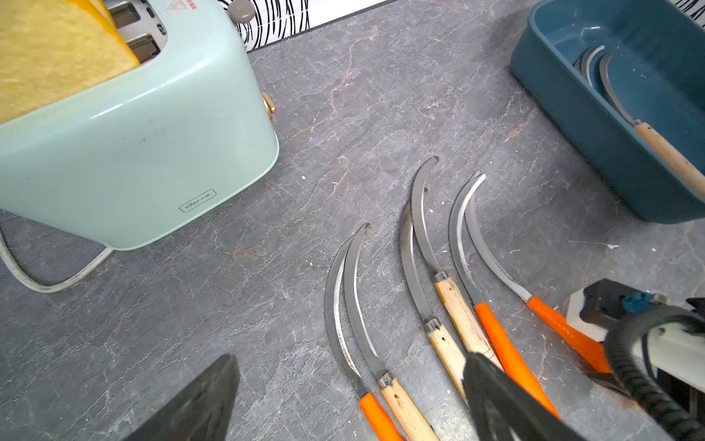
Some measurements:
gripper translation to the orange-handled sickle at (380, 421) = 3.0cm to the right / 18.3cm down / 7.0cm forward.
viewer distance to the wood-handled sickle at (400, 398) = 24.0cm.
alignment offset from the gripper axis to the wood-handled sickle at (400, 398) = 4.9cm to the right / 16.4cm down.
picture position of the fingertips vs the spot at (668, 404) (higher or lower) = Higher.
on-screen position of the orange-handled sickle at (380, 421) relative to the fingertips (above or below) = Below.
